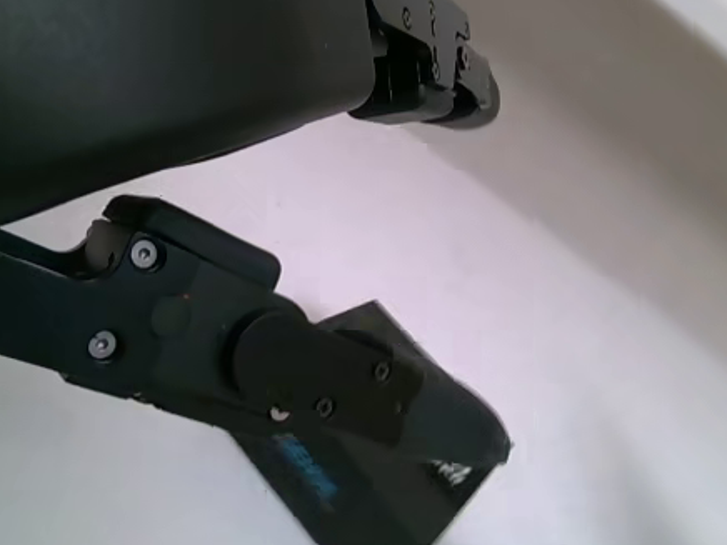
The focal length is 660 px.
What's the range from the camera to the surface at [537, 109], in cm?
About 61.1 centimeters
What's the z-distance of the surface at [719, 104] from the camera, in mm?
About 590 millimeters
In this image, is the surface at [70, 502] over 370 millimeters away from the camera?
No
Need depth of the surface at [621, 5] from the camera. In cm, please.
About 54.5 centimeters
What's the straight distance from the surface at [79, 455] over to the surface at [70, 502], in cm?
About 1.6 centimeters
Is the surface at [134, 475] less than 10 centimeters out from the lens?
No
